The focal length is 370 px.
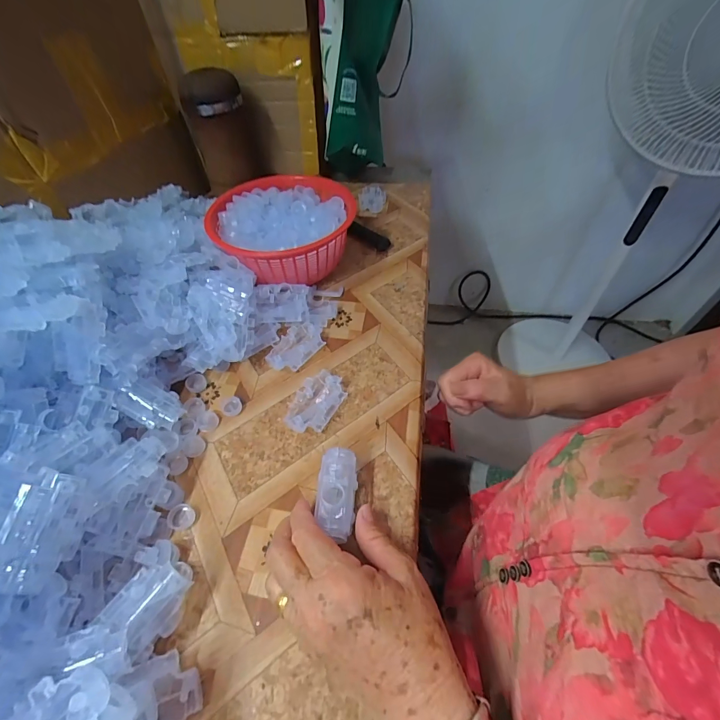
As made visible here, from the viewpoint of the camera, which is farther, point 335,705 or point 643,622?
point 335,705

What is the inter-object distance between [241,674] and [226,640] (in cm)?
2.3

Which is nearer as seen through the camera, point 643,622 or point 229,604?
point 643,622

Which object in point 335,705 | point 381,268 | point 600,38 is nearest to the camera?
point 335,705

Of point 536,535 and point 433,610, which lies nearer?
point 433,610

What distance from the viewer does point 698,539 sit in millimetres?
176

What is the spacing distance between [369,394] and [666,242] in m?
1.183

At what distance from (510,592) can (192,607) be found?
235 millimetres

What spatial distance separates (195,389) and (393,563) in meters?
0.268

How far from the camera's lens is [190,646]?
0.811ft

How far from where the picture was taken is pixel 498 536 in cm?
32.4

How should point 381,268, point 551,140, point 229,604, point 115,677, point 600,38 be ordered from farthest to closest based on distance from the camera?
point 551,140
point 600,38
point 381,268
point 229,604
point 115,677

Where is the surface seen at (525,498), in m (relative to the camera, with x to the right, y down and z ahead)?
(0.133, 0.112, 0.300)

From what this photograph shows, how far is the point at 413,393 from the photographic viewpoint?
0.378m

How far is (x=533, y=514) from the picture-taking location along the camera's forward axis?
0.279 metres

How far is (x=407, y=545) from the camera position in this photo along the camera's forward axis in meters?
0.286

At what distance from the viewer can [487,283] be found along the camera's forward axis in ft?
4.766

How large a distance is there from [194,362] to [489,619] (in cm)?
35.0

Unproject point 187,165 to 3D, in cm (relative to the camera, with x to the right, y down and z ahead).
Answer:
(-30.7, -34.4, 65.4)

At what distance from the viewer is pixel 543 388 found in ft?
1.305

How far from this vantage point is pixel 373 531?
0.879 feet

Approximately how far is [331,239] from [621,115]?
609mm

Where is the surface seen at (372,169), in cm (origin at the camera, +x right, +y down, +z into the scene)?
(2.3, -36.5, 72.0)
